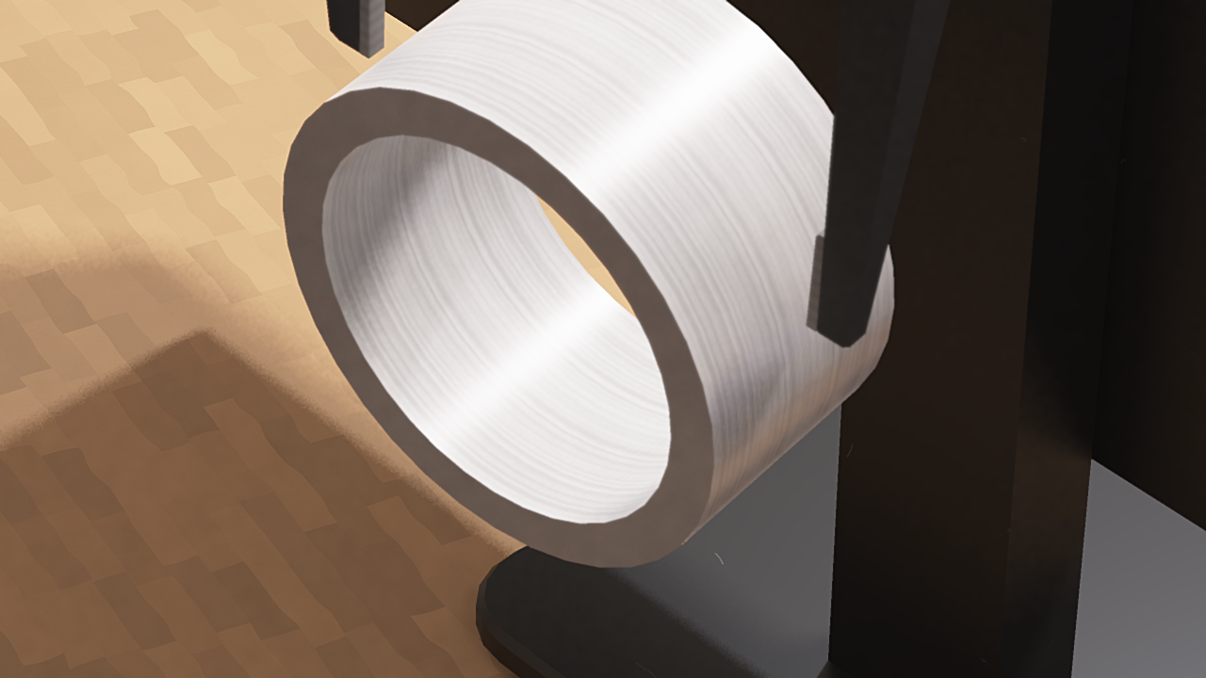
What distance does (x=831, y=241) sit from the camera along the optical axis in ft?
2.33

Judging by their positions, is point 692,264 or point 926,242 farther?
point 926,242

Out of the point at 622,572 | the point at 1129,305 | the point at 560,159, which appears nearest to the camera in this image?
the point at 560,159

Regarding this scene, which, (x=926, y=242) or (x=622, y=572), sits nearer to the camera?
(x=926, y=242)

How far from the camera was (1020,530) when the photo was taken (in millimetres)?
1004

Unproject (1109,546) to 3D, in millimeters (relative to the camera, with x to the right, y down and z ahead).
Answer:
(125, 51, 1114)

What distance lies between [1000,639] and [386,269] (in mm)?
282

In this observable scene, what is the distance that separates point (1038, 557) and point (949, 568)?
0.02 metres

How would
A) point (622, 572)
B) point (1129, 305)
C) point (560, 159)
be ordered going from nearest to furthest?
1. point (560, 159)
2. point (1129, 305)
3. point (622, 572)

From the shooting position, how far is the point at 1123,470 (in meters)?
1.00

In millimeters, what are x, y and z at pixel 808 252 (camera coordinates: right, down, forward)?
(33, -14, 730)

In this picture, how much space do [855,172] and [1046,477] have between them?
31.8cm

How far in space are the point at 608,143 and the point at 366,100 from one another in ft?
0.15

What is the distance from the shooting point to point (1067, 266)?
0.97 m

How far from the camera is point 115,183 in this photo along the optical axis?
1.26 meters

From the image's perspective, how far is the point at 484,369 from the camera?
31.03 inches

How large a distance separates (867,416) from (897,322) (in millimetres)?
31

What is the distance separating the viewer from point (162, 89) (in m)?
1.30

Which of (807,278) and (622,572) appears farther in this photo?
(622,572)

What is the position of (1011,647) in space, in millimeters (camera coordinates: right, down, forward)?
(93, 70, 1023)

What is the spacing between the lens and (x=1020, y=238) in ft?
3.15

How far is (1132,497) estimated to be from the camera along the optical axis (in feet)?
3.71
